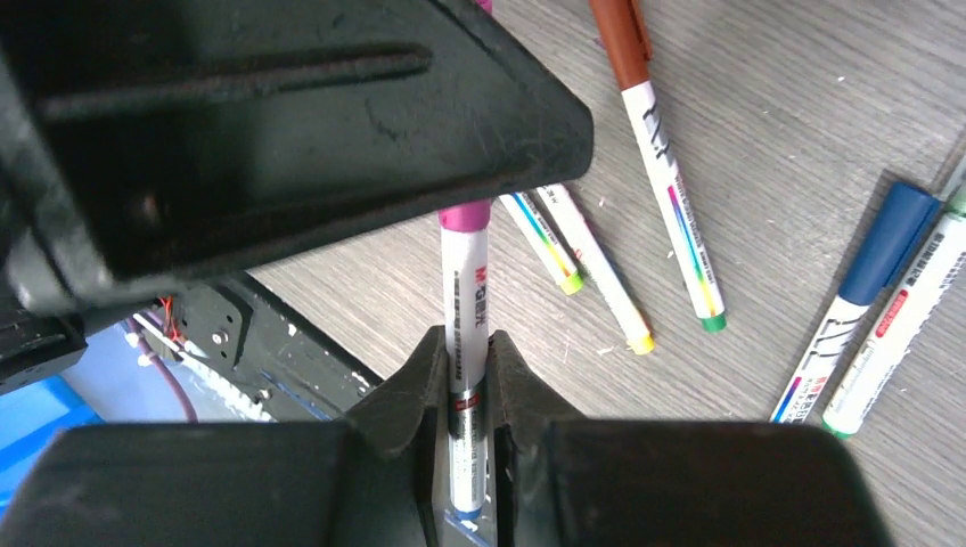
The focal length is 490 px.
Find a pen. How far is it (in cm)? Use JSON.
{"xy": [622, 27], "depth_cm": 16.3}
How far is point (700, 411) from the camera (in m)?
0.223
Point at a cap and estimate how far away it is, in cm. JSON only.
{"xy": [910, 205], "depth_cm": 14.9}
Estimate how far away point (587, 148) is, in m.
0.093
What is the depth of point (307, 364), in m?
0.337
